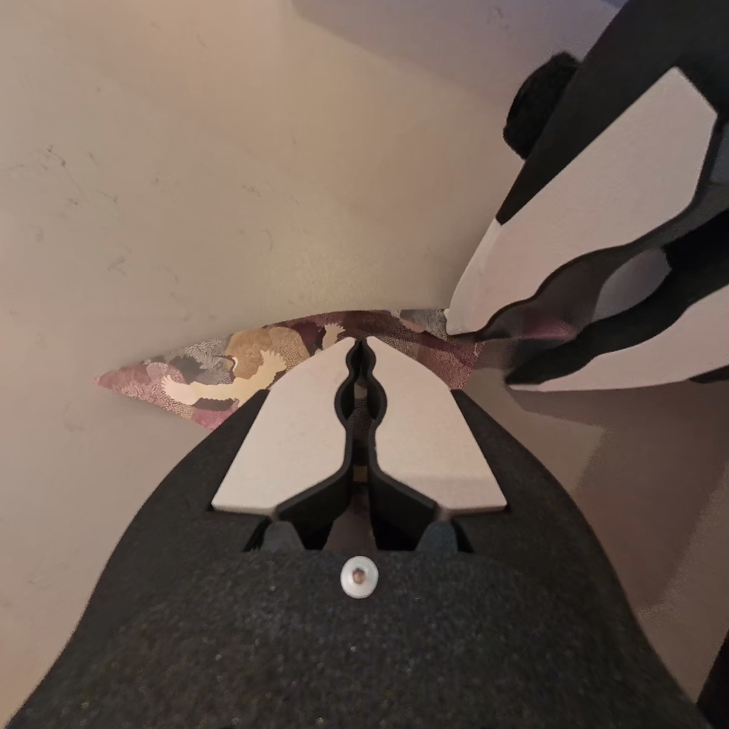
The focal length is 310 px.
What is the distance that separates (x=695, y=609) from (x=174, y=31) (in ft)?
1.25

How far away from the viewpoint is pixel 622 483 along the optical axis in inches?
5.46

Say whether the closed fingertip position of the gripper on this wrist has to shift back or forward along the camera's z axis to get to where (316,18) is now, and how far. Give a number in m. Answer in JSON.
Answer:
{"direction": "forward", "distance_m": 0.023}

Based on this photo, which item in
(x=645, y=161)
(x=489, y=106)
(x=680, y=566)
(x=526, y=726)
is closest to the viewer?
(x=526, y=726)

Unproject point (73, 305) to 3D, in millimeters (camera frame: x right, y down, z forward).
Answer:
(-143, -29, 150)

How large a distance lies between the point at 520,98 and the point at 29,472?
0.780 feet

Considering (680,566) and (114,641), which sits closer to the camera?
(114,641)

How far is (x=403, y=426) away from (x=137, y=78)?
22.9cm

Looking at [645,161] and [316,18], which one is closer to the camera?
[645,161]

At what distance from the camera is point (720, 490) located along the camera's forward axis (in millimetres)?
138

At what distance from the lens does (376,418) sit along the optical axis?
0.328 ft

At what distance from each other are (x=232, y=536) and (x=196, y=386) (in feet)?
0.35

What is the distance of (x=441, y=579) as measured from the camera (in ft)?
0.16

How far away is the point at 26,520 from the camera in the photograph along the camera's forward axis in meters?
0.14

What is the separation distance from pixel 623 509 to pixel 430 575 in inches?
5.57

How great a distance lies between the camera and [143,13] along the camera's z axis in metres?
0.17

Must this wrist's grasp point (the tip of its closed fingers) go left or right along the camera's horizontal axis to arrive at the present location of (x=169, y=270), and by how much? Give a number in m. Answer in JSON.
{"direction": "left", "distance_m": 0.095}

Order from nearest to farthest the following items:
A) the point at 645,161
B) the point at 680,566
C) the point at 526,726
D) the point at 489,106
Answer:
1. the point at 526,726
2. the point at 645,161
3. the point at 680,566
4. the point at 489,106

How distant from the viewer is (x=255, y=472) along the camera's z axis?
0.229ft

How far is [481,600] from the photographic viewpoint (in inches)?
1.82

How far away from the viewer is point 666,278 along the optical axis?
0.09 meters

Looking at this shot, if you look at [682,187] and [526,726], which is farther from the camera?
[682,187]

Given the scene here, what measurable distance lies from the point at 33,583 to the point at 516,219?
239 mm

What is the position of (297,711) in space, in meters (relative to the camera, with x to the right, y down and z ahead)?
(-0.008, 0.042, 0.037)

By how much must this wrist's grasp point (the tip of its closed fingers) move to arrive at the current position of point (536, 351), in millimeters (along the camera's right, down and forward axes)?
(84, 4, 3)

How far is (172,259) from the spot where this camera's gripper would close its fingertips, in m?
0.10

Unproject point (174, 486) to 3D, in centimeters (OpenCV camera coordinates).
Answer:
(-4.2, 2.7, 6.7)
